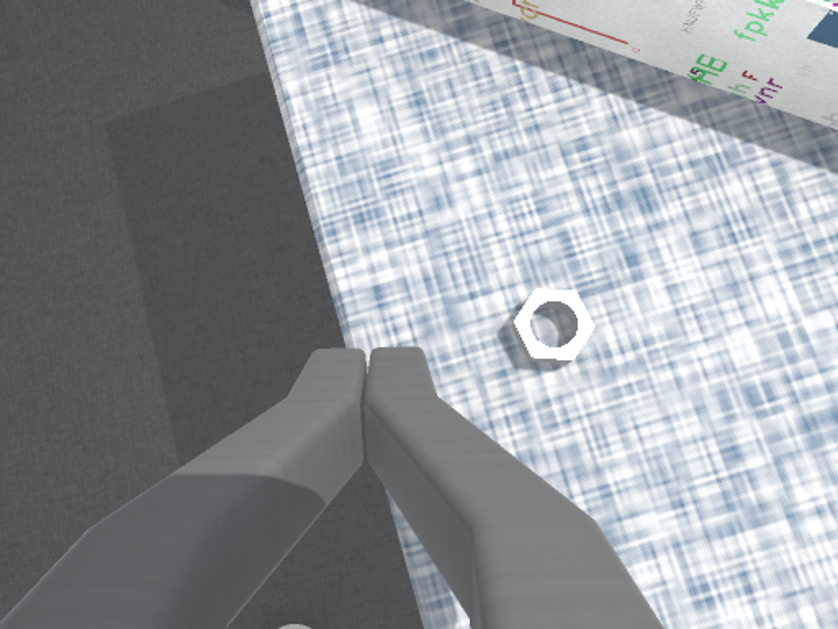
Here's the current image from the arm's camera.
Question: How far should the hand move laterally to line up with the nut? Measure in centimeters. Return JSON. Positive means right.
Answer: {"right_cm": 3.6}

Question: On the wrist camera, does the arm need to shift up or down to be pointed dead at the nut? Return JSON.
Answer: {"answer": "up"}

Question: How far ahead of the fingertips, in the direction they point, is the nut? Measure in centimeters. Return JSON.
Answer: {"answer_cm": 0.7}

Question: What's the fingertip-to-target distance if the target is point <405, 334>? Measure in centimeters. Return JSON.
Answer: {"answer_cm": 1.3}

